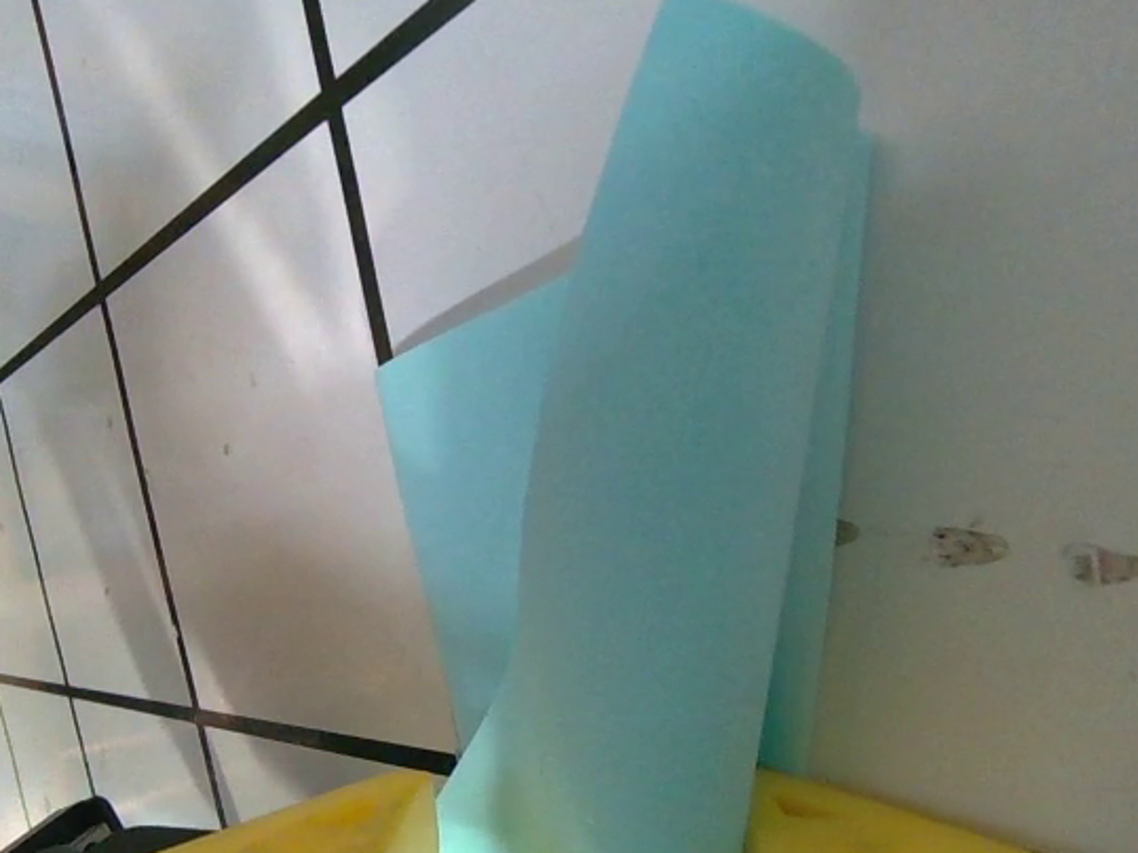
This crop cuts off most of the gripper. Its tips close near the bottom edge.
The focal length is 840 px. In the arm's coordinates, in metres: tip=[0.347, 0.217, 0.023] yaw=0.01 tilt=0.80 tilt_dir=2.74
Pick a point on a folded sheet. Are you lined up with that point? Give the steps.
Folded sheet: pixel (691, 516)
Spot straight below the gripper: (639, 772)
Gap right in the picture ≈ 0.013 m
Gap up in the picture ≈ 0.035 m
Picture right, in the arm's axes = (cos(yaw), sin(yaw)) = (cos(0.01), sin(0.01)) = (1.000, 0.010)
Picture up, in the arm's axes = (-sin(yaw), cos(yaw)) = (-0.010, 1.000)
Move = gap right × picture right + gap up × picture up = 0.013 × (1.000, 0.010) + 0.035 × (-0.010, 1.000) = (0.013, 0.035) m
Goal = tip + move = (0.347, 0.217) + (0.013, 0.035) = (0.360, 0.252) m
Distance to move = √(0.013² + 0.035²) = 0.037 m
Lined up (within 0.02 m)? 0.037 ≥ 0.02, so no
